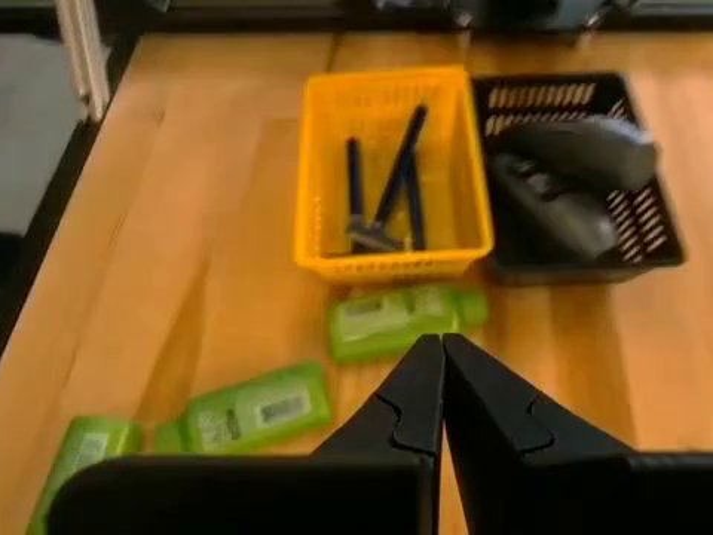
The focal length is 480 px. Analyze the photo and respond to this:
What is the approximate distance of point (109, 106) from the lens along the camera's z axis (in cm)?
44.0

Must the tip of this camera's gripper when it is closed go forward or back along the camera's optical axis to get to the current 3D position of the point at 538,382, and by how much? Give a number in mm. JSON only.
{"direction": "forward", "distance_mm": 177}

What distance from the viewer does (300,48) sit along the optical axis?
0.448m

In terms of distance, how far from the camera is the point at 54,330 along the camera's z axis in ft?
1.125

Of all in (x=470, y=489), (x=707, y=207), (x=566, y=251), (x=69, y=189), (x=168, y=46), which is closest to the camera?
(x=470, y=489)

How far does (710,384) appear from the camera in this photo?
10.61 inches

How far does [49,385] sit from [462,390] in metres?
0.329

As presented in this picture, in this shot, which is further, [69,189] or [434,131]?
[69,189]

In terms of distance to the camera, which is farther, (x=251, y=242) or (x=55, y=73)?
(x=55, y=73)

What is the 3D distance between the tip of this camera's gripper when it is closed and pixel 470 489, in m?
0.035

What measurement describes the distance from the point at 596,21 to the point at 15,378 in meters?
0.513

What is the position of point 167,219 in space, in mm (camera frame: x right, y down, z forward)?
(-141, -36, 375)

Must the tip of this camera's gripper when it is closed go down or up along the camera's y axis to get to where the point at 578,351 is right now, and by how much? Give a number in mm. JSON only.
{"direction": "down", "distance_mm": 34}

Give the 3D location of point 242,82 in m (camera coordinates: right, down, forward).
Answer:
(-0.099, -0.164, 0.435)

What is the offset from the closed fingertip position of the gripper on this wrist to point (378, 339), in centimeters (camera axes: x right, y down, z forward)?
(-0.8, 2.5, 18.0)

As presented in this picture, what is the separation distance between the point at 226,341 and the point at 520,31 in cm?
35.2

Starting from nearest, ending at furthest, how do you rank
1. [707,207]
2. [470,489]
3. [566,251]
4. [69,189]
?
[470,489] < [566,251] < [707,207] < [69,189]

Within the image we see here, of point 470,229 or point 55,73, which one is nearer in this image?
point 470,229

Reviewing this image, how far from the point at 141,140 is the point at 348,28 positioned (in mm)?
209

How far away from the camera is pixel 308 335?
31.8cm

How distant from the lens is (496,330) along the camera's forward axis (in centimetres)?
30.2

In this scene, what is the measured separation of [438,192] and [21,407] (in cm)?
30.8

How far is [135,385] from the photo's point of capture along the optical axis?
0.317m

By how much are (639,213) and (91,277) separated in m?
0.375

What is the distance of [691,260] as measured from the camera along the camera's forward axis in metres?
0.306

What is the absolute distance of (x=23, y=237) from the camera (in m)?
0.382

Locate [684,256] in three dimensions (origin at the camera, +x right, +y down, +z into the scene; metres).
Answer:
(0.184, -0.006, 0.253)
